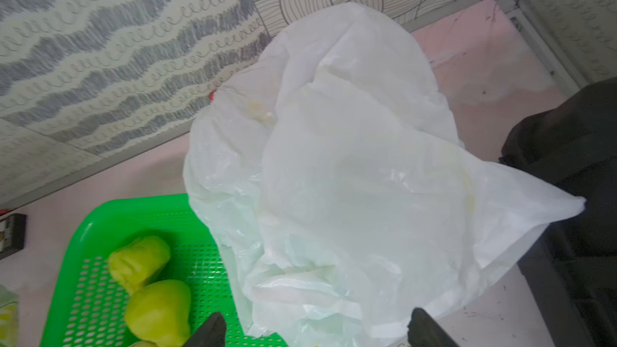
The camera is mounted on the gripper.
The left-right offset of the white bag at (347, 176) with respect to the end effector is 2 centimetres to the right.
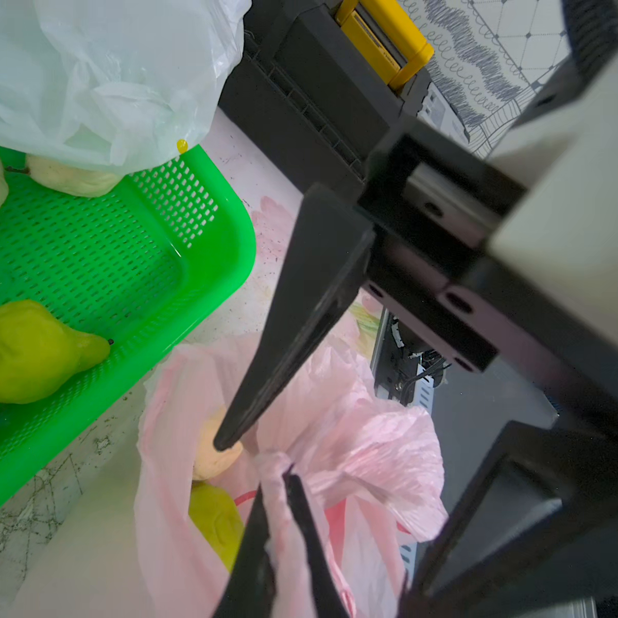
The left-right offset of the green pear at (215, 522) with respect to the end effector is 5 centimetres to the left.
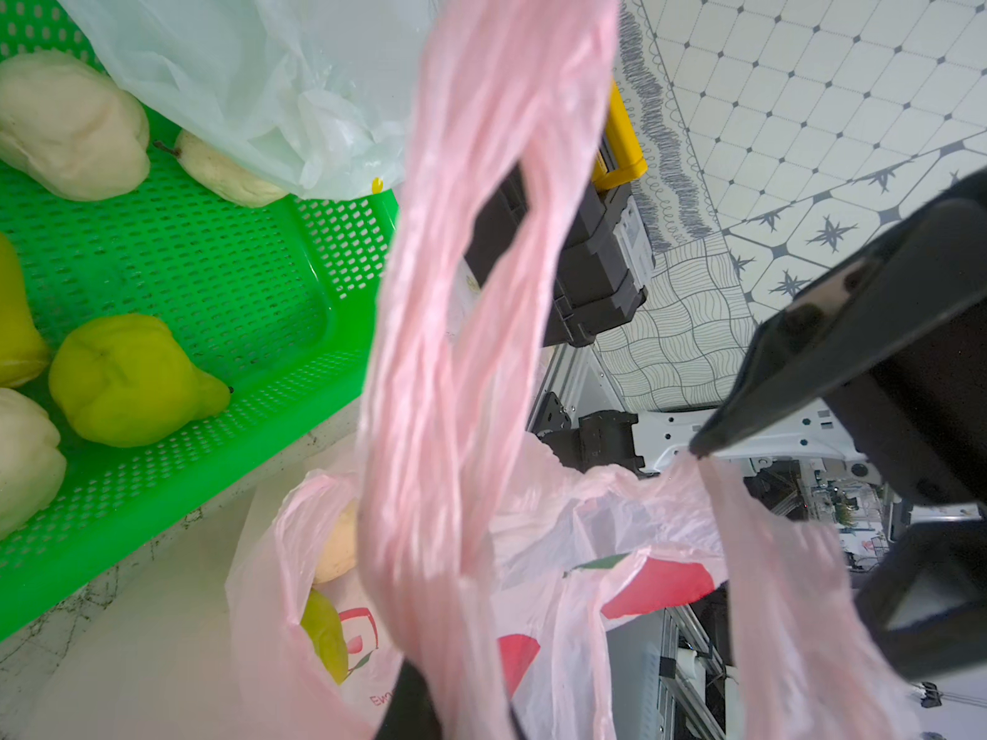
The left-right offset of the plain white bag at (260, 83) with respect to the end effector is 12 centimetres to the left.
